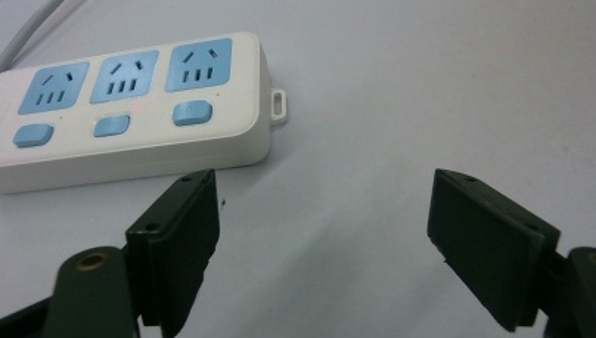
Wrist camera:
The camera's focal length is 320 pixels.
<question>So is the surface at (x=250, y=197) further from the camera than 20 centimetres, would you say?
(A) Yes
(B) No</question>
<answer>(B)</answer>
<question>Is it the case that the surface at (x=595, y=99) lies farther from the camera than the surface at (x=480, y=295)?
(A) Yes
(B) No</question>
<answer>(A)</answer>
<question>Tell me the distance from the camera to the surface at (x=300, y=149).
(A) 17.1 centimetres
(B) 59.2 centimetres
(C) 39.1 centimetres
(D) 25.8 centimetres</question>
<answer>(A)</answer>
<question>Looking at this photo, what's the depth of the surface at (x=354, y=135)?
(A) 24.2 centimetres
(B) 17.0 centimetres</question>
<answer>(B)</answer>
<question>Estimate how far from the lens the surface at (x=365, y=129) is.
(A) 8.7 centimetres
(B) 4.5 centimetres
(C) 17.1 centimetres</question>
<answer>(C)</answer>
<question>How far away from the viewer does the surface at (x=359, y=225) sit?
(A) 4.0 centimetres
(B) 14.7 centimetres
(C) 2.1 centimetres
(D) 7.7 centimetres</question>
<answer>(B)</answer>
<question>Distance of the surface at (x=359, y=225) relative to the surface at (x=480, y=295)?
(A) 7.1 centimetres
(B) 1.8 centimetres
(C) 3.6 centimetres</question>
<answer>(A)</answer>
